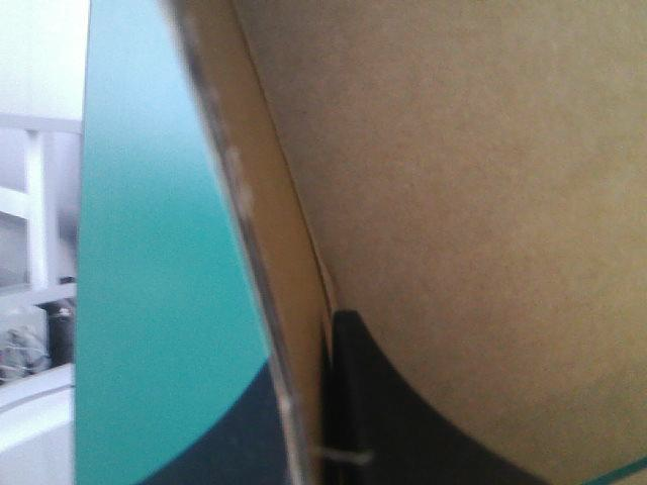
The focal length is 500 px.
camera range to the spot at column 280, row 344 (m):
0.084
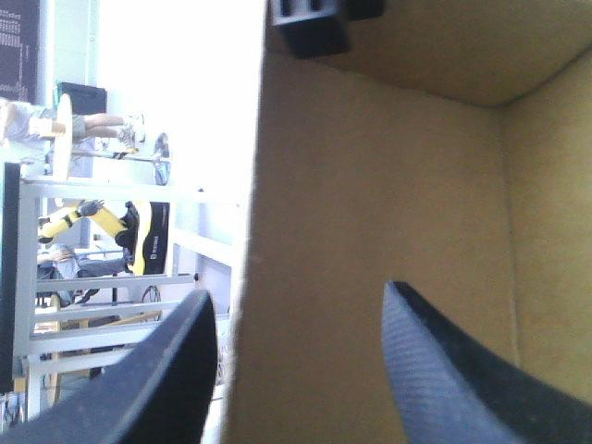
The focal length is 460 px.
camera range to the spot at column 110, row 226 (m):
3.482
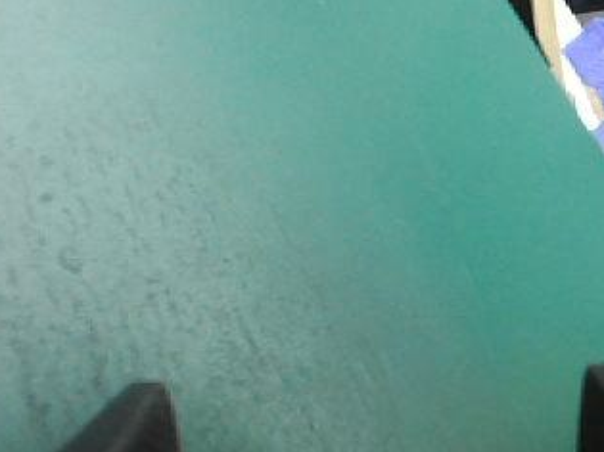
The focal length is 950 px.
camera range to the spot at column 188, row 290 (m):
0.365
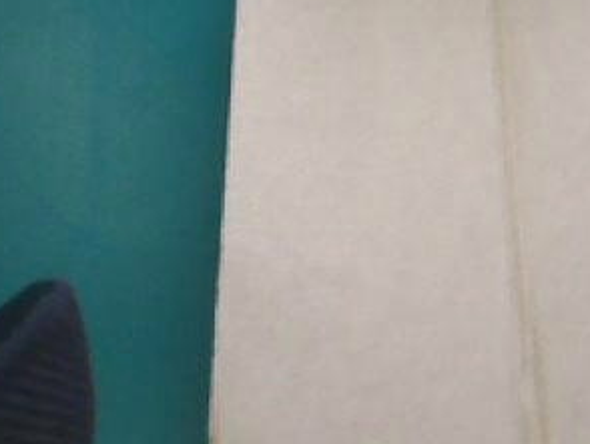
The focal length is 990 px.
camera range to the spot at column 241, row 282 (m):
0.365
